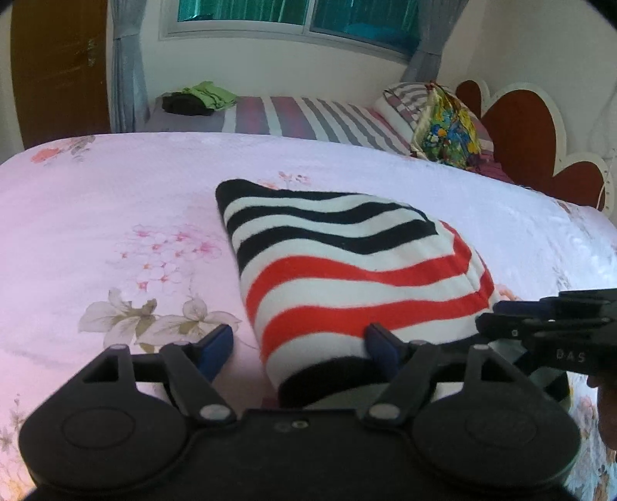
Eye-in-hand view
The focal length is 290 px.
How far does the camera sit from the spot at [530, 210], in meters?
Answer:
0.468 meters.
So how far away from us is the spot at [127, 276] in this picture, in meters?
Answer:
0.200 meters.
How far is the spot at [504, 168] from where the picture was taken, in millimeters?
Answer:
1328 millimeters.
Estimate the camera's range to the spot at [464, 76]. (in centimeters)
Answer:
155.4 centimeters.
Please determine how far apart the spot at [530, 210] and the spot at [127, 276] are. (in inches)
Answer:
27.6 inches.
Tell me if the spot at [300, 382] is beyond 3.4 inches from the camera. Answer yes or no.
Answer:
Yes.
